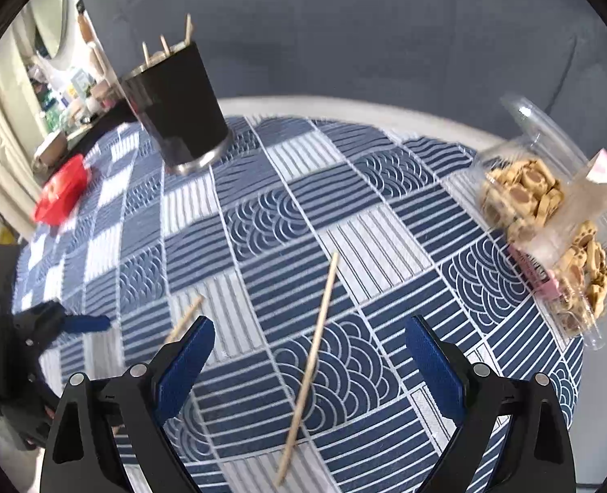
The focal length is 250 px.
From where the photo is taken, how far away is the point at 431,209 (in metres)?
0.212

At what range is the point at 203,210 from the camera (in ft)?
0.830

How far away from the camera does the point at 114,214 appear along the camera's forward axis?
0.288 m

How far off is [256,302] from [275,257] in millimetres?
42

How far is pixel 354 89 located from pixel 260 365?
0.354 meters

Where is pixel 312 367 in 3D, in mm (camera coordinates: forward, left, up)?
(158, -6, -84)

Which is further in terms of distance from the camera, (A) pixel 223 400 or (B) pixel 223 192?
(B) pixel 223 192

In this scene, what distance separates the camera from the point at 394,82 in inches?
10.37

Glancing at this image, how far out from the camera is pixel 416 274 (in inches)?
7.18

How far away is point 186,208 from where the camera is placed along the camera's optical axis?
260 mm

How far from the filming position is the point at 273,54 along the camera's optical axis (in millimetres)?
291

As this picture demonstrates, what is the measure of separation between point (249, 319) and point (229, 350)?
2.9cm

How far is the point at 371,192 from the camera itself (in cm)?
23.1

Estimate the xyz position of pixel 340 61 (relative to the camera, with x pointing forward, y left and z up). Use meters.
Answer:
(0.269, -0.050, 0.252)

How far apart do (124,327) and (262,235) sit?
171 mm

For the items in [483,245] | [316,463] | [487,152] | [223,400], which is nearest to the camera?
[316,463]

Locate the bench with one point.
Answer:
(388, 41)

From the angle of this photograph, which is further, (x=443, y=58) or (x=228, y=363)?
(x=443, y=58)
